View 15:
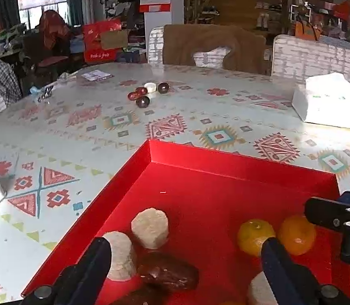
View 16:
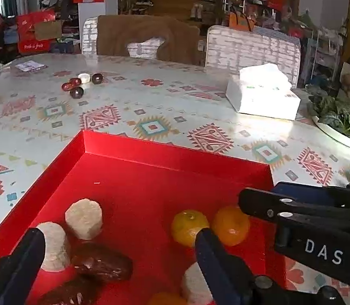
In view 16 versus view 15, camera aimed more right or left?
Right.
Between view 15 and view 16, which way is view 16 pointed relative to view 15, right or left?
Right.
